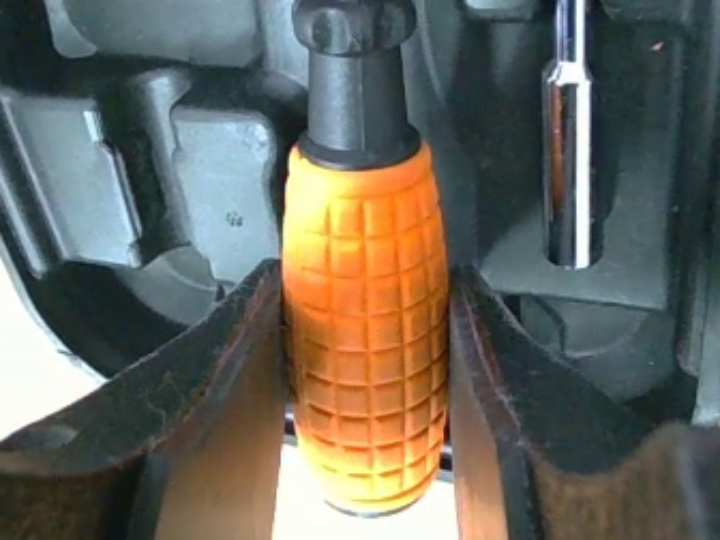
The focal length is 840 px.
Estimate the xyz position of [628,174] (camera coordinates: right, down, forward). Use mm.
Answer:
(42, -15, 128)

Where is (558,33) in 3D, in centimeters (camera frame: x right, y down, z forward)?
(2.9, -3.4, 11.6)

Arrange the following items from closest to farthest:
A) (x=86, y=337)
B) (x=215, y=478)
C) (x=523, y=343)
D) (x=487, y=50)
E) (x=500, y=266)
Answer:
(x=215, y=478) < (x=523, y=343) < (x=487, y=50) < (x=500, y=266) < (x=86, y=337)

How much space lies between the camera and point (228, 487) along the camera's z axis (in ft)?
0.271

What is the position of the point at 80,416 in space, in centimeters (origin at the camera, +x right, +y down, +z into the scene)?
(-2.7, 1.4, 8.6)

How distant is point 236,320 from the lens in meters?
0.116

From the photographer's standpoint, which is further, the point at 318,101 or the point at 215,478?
the point at 318,101

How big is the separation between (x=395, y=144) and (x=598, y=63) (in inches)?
1.31

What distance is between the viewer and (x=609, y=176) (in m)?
0.129

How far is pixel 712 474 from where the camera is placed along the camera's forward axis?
3.3 cm

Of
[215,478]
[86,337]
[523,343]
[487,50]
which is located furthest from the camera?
[86,337]

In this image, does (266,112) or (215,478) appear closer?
(215,478)

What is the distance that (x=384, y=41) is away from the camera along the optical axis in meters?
0.107

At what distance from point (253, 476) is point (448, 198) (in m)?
0.068

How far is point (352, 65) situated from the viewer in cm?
10.8

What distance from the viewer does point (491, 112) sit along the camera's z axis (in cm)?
13.3

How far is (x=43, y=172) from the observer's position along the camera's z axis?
17.3 centimetres

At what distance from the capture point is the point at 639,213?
0.433ft

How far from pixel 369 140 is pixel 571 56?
32 mm

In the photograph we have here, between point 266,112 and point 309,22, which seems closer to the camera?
point 309,22

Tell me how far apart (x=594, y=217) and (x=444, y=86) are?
0.032 metres

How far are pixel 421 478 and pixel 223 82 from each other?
0.254ft

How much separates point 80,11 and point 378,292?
0.092 metres
